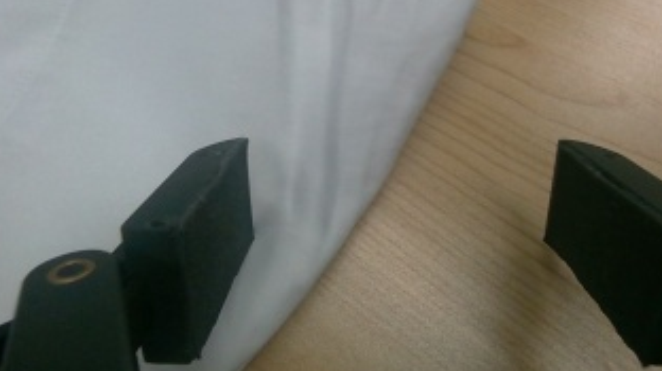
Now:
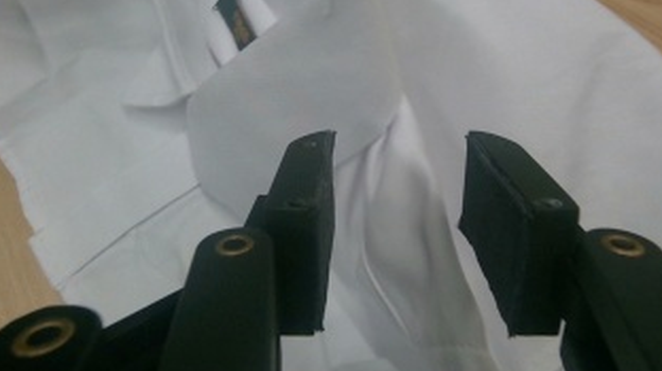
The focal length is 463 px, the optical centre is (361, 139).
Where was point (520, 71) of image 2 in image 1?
[87, 27]
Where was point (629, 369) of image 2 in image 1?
on the gripper
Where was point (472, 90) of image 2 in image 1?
[7, 66]
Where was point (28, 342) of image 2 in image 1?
on the gripper
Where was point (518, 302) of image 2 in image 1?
on the gripper
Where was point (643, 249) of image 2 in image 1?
on the gripper
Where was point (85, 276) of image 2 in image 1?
out of view
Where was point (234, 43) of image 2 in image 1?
out of view
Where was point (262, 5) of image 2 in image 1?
out of view
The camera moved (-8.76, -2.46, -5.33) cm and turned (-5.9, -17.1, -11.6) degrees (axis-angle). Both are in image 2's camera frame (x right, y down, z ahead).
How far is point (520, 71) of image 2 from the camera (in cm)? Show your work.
Match in image 1: (87, 27)
Lens distortion: small
Corrected for the turn = (87, 27) rotated by (5.9, 17.1, 11.6) degrees = (272, -45)
Shift in x = 272 − 520 = -248 px
Pixels from centre = 272 − 361 = -89 px
Depth = (focal length × move right − pixels from centre × move ahead) / shift = (463 × (-8.76) − (-89) × (-5.33)) / (-248) = (-4055.88 − 474.37) / (-248) = -4530.25 / (-248) = 18.3 cm
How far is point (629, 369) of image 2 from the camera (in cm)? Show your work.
Match in image 1: it moves with the camera, so can't triangulate
Estimated depth ≈ 5.1 cm
